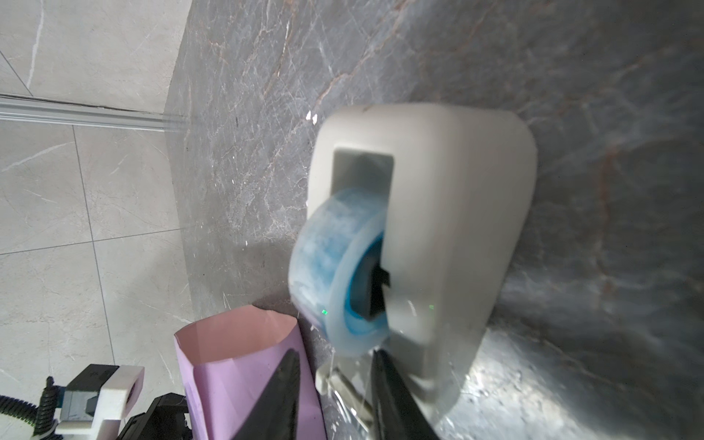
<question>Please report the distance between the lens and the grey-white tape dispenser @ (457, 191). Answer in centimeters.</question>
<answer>5.4</answer>
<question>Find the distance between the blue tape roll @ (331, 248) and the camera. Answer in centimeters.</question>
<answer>6.3</answer>
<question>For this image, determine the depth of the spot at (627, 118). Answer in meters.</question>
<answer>0.062</answer>
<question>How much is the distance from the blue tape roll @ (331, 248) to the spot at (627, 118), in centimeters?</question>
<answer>8.1</answer>
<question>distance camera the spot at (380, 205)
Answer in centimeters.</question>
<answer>6.5</answer>
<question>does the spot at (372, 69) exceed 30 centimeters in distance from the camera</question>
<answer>no</answer>
